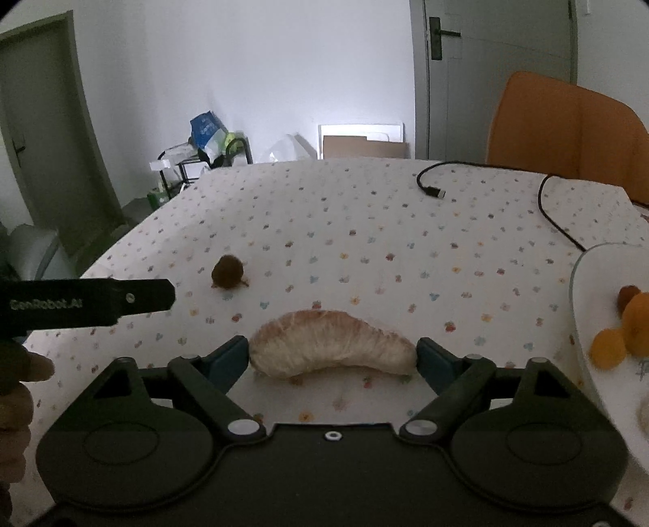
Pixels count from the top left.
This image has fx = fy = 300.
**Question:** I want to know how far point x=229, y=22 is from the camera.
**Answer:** Somewhere near 122.1 centimetres.

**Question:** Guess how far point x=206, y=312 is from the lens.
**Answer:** The depth is 20.5 centimetres.

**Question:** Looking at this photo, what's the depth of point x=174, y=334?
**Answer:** It's roughly 19.0 centimetres from the lens.

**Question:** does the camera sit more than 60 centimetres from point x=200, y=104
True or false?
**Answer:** true

